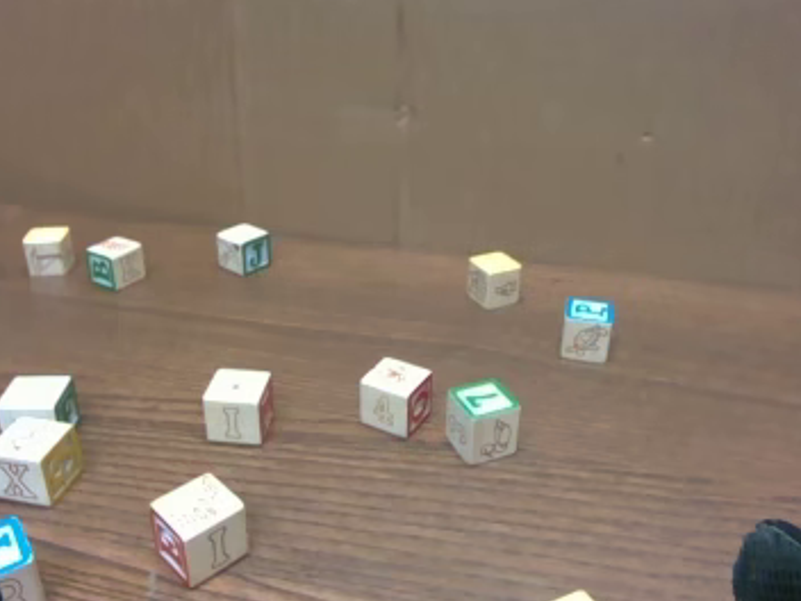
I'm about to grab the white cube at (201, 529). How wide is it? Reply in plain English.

The breadth of the white cube at (201, 529) is about 0.041 metres.

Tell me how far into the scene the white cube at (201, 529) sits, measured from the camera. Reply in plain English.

From the lens, the white cube at (201, 529) is about 0.307 metres away.

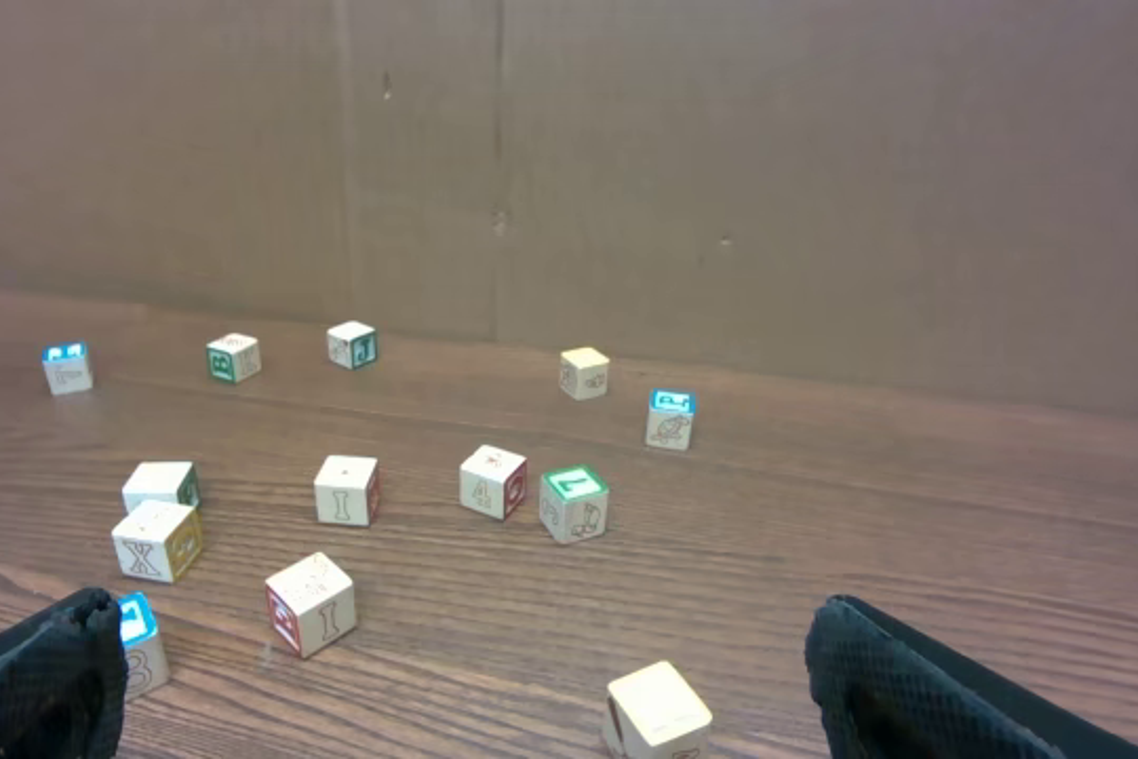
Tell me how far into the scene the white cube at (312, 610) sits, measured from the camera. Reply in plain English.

From the lens, the white cube at (312, 610) is about 0.308 metres away.

